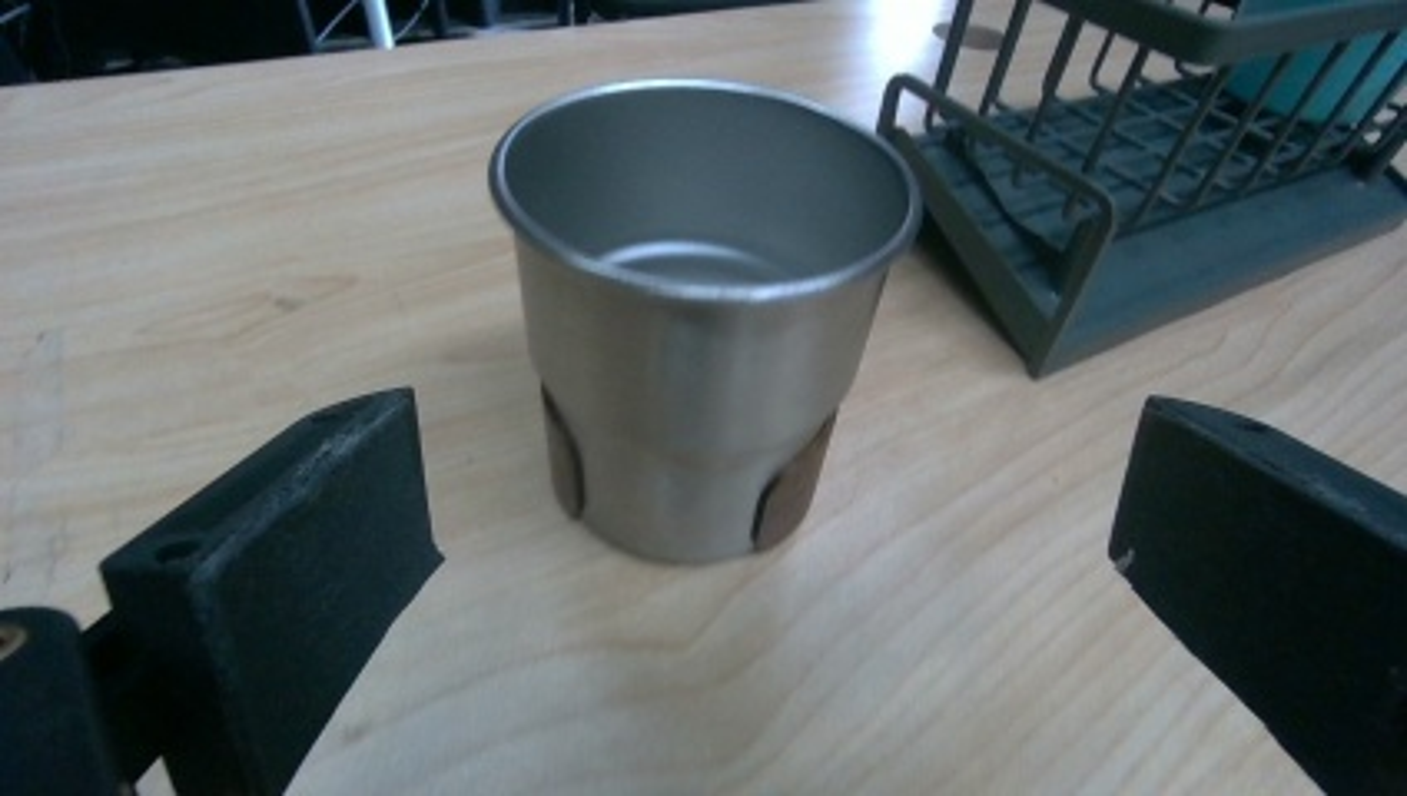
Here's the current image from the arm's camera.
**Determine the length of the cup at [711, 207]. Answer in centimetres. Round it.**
11 cm

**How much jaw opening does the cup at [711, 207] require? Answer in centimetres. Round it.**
7 cm

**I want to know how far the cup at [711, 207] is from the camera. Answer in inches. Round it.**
7 in

